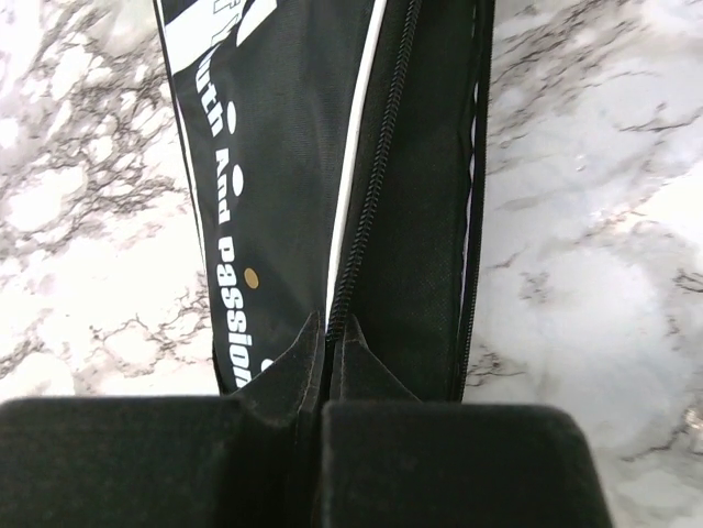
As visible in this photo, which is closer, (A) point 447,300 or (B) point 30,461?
(B) point 30,461

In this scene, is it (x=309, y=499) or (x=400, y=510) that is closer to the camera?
(x=400, y=510)

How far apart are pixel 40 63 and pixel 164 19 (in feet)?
0.94

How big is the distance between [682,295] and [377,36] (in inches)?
6.38

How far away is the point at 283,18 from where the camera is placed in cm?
15.6

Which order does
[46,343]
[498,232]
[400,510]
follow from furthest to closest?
[46,343], [498,232], [400,510]

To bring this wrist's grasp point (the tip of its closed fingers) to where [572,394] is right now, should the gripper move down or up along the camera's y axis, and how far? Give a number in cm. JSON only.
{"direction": "down", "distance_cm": 3.8}

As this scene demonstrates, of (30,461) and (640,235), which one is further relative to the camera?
(640,235)

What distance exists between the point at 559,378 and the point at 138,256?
291 mm

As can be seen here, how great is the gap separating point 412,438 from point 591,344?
190 mm

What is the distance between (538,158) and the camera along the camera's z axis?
208mm

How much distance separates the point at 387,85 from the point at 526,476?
12.3 cm

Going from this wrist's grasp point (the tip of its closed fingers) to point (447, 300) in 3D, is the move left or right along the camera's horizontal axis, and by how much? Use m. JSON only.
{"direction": "right", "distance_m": 0.045}

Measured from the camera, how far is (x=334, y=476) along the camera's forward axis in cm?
3.1

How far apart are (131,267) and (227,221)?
176mm

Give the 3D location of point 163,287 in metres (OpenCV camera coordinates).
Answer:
(-0.137, 0.013, 0.307)

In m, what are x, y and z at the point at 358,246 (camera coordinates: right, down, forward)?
(0.001, -0.007, 0.129)

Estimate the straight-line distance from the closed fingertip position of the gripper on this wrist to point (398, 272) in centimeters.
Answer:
3.8

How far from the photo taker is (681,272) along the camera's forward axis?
0.18 m

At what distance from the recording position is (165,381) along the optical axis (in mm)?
298

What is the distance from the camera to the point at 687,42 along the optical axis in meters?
0.19

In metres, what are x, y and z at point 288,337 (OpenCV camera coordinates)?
(-0.026, 0.027, 0.172)

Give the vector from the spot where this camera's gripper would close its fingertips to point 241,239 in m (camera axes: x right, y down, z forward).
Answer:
(-0.042, -0.032, 0.036)

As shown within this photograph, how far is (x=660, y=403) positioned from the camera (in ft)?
0.59

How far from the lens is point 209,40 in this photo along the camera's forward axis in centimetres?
19.0

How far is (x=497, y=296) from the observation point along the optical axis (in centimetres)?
21.0

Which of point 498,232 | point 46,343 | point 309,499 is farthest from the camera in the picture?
point 46,343
